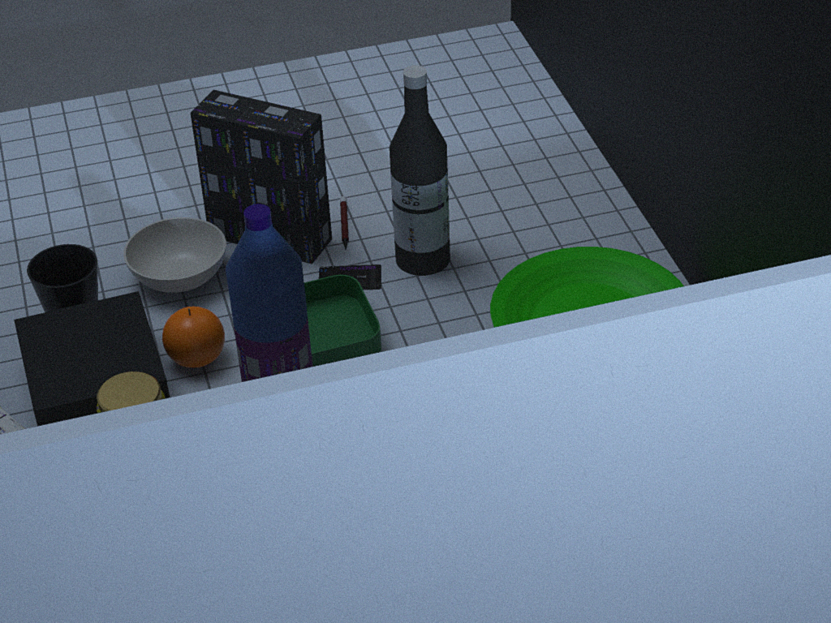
The bowl at <175, 254> or the surface at <528, 393>: which one is nearer the camera?
Answer:
surface at <528, 393>
Tell me the distance from the camera to the surface at <230, 246>. I need it in feet. Round it. Just the number.
Answer:
7
How far back from the lens is the bottle at <419, 183>? I need it in feet. Round it. Just the number.
Answer:
7
Tell me if the surface at <53, 281> is nearer to the camera than 3 ft. Answer yes or no.
Answer:
No.
How far from the camera would you say the box at <263, 169> is? I need it in feet. Round it. Just the number.
Answer:
7
Would the surface at <79, 399> be more than 10 ft from the camera in this shot? Answer yes or no.
Answer:
No.
